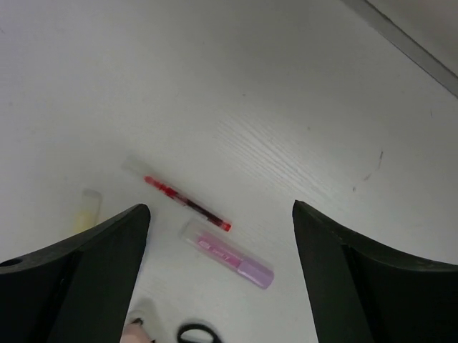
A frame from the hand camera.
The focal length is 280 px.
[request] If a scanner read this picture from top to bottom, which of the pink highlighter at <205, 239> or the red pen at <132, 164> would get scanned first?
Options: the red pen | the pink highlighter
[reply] the red pen
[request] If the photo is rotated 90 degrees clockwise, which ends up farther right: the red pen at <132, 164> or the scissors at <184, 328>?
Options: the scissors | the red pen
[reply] the red pen
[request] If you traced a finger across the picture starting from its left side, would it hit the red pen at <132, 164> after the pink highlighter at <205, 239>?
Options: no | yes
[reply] no
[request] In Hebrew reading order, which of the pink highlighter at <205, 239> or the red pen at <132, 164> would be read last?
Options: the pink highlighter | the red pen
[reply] the red pen
